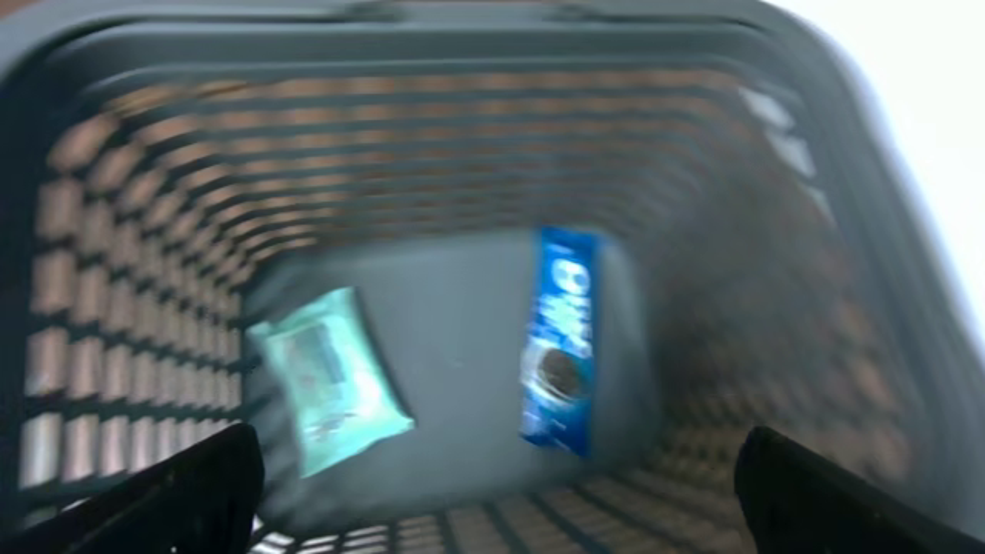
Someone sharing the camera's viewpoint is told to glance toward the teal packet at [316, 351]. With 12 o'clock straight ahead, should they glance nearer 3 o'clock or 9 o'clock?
9 o'clock.
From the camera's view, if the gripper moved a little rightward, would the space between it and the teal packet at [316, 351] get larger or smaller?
Larger.
